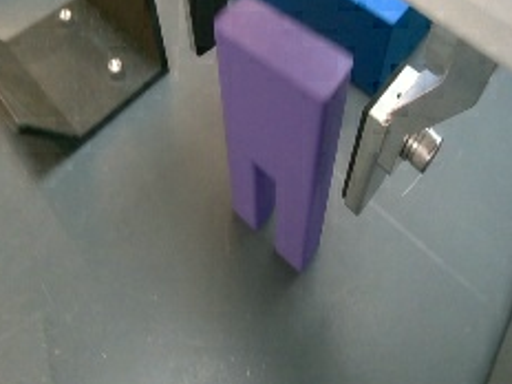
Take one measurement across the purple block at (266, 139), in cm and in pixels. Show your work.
Physical size: about 9.8 cm
Opposite edges: (251, 226), (288, 17)
Size in the image = sqrt((288 - 251)^2 + (226 - 17)^2) = 212 px
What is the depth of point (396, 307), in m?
0.183
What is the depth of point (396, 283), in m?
0.189
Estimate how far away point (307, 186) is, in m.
0.144
